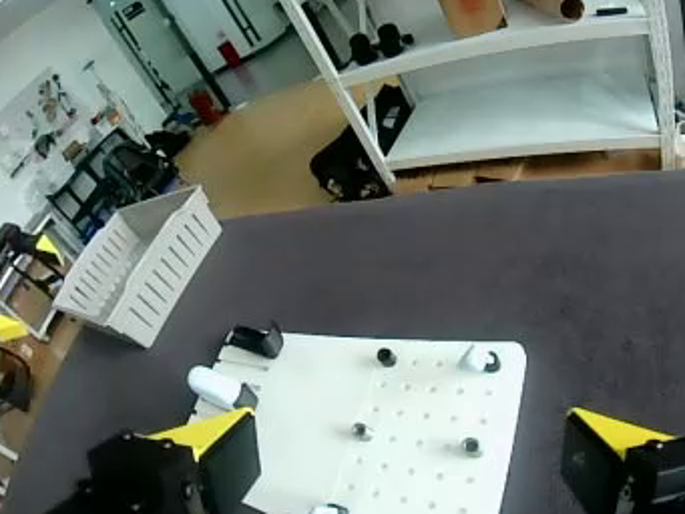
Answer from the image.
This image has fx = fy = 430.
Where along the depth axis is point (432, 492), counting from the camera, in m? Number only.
0.231
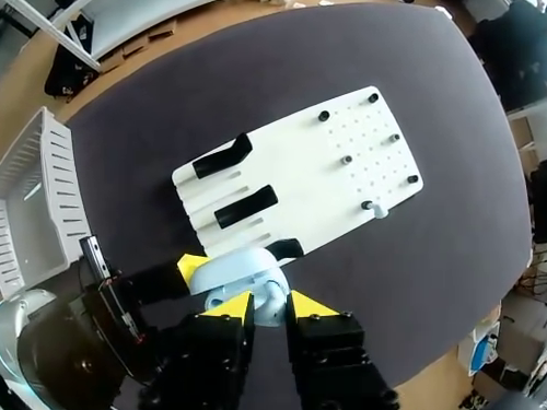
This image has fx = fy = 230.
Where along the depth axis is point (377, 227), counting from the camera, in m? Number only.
0.275
